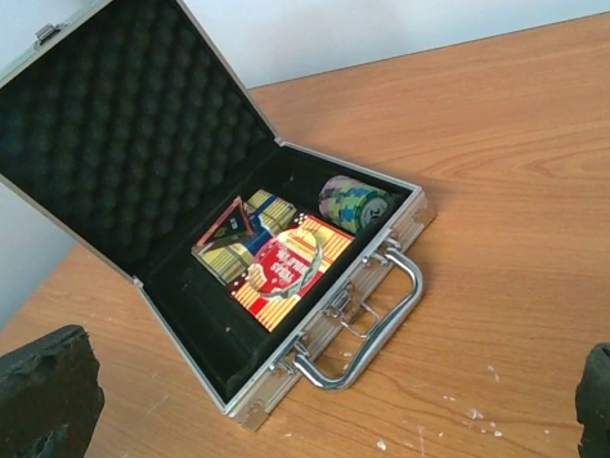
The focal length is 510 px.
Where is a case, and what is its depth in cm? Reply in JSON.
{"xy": [120, 126], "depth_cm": 41.9}
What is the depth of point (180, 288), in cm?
44.7
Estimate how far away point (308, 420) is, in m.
0.320
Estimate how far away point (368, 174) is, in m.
0.408
